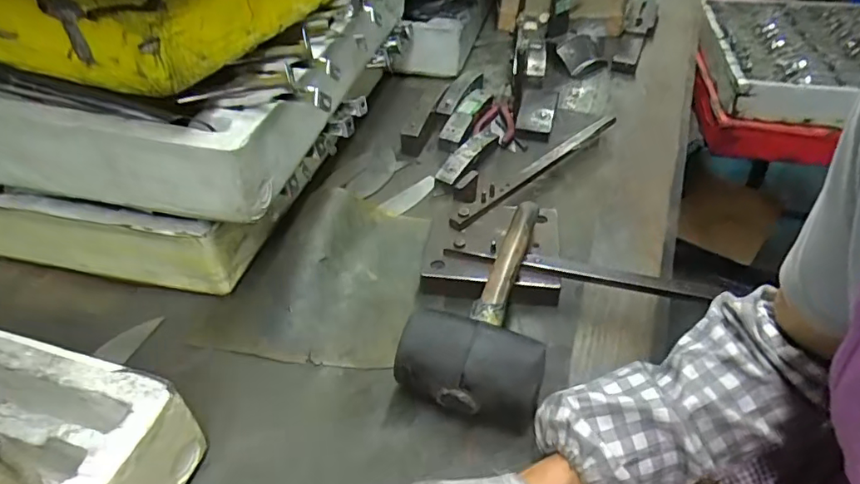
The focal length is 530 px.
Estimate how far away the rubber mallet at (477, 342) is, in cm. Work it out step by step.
Opposite edges: (521, 202), (521, 428)
Real size ≈ 21.1 cm
Apparent size = 428 − 202 = 226 px
Distance from the camera = focal length × real size ÷ apparent size = 530 × 21.1 ÷ 226 = 49.5 cm
